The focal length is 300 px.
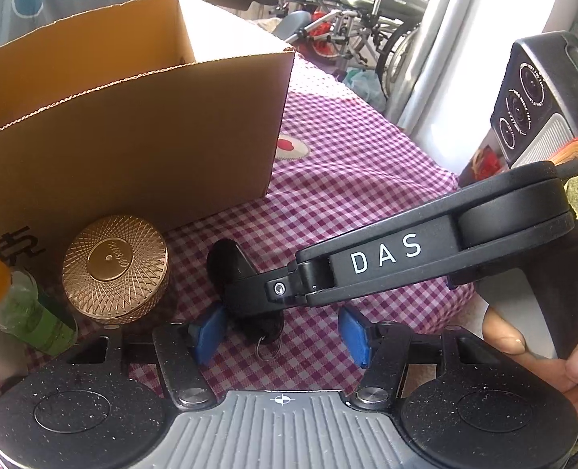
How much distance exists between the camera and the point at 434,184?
24.9 cm

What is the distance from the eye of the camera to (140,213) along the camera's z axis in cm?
14.5

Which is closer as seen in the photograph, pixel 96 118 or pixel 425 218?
pixel 425 218

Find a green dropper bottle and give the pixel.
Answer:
[22,303]

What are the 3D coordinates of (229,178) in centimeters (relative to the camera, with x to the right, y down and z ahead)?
(-3.4, -3.2, 16.8)

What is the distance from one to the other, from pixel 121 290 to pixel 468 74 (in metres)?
1.067

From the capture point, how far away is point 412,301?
17.5 centimetres

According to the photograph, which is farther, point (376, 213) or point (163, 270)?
point (376, 213)

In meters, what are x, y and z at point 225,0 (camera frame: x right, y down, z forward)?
(-0.222, -0.844, 0.828)

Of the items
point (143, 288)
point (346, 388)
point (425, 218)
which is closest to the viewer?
point (425, 218)

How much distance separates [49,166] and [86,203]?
0.030 m

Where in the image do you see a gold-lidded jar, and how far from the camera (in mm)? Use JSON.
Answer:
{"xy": [116, 266], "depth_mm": 113}

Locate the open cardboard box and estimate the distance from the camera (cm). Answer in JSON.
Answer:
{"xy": [130, 134], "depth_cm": 10.7}

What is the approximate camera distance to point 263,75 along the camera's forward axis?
0.405 ft

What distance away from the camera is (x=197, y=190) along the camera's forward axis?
6.28 inches

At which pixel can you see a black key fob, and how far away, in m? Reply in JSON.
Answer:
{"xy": [231, 269], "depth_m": 0.150}

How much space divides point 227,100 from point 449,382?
13.4 cm

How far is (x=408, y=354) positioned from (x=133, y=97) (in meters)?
0.130

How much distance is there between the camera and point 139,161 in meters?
0.120

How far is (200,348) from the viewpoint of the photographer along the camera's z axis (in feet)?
0.308

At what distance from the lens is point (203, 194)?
0.165 metres
